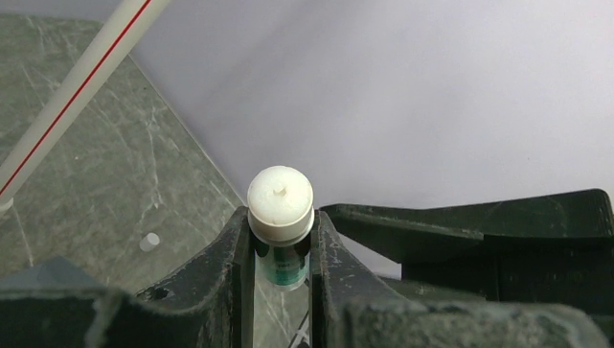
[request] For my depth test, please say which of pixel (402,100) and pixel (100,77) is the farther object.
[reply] Pixel (402,100) sits farther back.
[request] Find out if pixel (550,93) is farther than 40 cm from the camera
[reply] yep
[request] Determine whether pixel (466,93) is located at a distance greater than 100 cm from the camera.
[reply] nope
